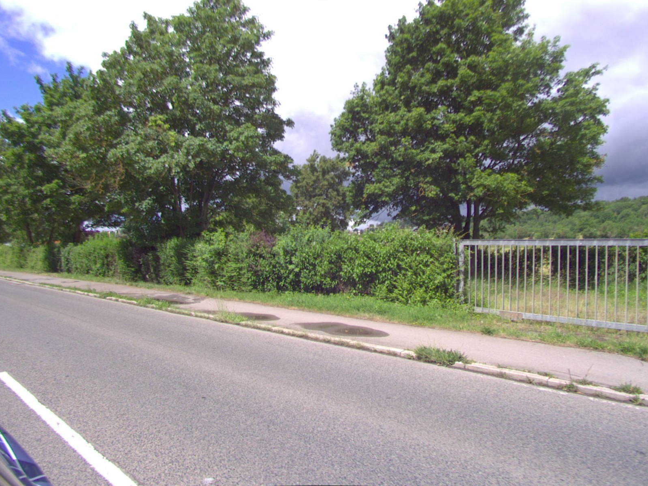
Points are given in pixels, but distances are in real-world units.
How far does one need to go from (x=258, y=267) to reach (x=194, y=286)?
4.53 m

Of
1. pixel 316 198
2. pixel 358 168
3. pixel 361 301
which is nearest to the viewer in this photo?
pixel 361 301

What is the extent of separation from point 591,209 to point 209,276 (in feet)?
51.0

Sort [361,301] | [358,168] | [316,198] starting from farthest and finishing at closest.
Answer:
[316,198], [358,168], [361,301]

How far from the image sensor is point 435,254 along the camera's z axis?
1003 centimetres

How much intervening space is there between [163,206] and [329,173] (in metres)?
21.8

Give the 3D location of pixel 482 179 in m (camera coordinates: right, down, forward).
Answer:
(6.19, -2.40, 15.71)

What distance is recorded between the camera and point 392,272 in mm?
10530

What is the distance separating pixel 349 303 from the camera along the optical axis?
1044cm

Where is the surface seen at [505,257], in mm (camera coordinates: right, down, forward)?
(4068, 314, 9042)

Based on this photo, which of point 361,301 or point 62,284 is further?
point 62,284

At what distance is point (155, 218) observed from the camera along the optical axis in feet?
63.7

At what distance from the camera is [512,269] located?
29.1 feet

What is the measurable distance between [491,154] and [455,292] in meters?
9.01

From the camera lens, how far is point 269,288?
44.4ft

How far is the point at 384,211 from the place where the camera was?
842 inches

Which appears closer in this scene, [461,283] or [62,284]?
[461,283]

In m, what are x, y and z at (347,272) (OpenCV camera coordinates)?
(0.67, 0.82, 11.55)

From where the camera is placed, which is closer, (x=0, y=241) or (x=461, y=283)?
(x=461, y=283)

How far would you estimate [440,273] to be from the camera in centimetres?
988

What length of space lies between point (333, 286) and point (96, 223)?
1074 inches

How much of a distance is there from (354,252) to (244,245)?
4.85 meters

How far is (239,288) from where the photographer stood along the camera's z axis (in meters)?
14.9
